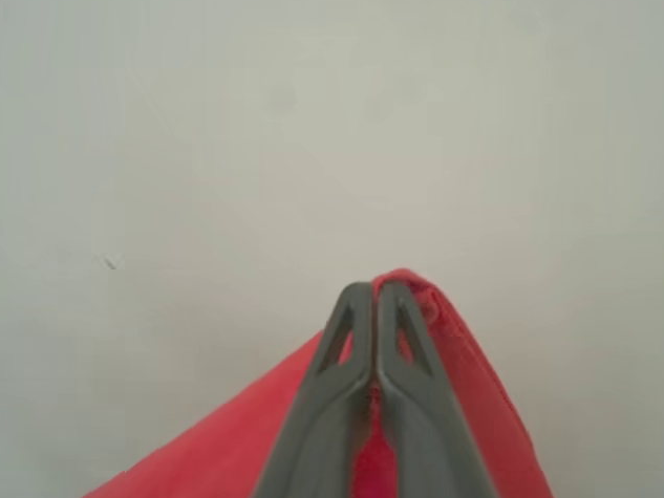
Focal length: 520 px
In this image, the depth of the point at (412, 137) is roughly 13.0 in.
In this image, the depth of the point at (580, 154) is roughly 11.2 in.
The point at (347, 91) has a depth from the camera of 13.2 in.
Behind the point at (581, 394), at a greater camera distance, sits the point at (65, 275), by 3.7 in.
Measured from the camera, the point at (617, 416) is 10.6 in away.
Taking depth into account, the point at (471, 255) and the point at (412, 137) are 4.4 in apart.
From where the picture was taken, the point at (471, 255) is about 9.9 in away.
